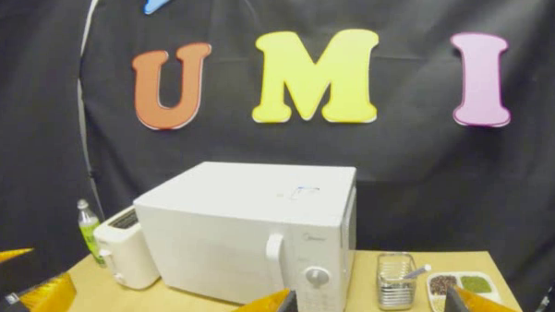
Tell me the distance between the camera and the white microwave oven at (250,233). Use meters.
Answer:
Looking through the camera, the white microwave oven at (250,233) is about 0.482 metres away.
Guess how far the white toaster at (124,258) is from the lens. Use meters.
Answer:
The range from the camera to the white toaster at (124,258) is 0.573 metres.
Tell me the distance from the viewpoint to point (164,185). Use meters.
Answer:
The range from the camera to point (164,185) is 0.683 metres.
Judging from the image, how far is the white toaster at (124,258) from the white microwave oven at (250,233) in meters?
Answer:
Straight-line distance, the white toaster at (124,258) to the white microwave oven at (250,233): 0.345 metres.
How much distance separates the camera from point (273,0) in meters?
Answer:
In this image, the depth of point (273,0) is roughly 0.807 metres.
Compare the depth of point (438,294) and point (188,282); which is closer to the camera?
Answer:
For point (438,294) versus point (188,282), closer to the camera is point (438,294).
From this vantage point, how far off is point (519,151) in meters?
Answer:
Looking through the camera, point (519,151) is about 0.648 metres away.
